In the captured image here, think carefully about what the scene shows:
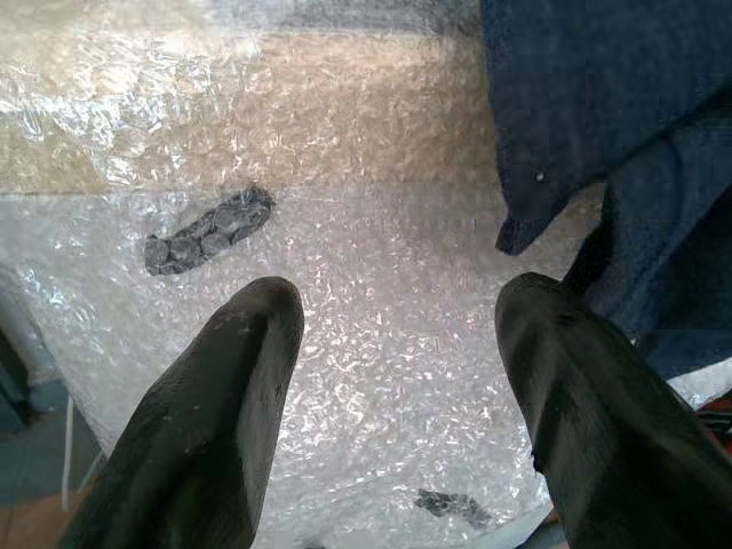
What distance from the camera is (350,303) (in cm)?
19.7

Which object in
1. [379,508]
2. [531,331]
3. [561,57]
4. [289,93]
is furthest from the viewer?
[379,508]

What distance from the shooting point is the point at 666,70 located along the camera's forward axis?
0.373 ft

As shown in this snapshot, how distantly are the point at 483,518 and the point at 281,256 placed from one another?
20.1 centimetres

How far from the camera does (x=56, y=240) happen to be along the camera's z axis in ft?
0.53

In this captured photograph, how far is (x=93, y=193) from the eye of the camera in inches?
6.17

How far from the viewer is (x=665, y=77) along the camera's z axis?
0.11m

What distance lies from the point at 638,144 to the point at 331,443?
0.18m

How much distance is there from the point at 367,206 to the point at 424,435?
12.8cm

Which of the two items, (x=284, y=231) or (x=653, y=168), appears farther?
(x=284, y=231)

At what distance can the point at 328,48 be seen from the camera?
0.15 meters

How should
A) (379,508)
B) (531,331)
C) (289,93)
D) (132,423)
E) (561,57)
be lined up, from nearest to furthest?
(132,423) → (531,331) → (561,57) → (289,93) → (379,508)

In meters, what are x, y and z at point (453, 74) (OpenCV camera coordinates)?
(0.029, -0.067, 0.157)

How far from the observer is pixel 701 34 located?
0.11 metres

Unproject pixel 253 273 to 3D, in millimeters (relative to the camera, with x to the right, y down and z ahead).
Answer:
(-45, 0, 180)

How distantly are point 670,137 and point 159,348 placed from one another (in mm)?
189

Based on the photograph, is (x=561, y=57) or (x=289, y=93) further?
(x=289, y=93)

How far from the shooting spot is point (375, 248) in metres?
0.19

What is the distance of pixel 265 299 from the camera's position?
0.09m

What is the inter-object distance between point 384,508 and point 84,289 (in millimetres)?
185

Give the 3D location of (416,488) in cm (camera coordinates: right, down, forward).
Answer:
(2.6, 11.6, 25.2)

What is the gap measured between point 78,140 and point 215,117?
0.04 m

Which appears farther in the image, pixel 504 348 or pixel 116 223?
pixel 116 223
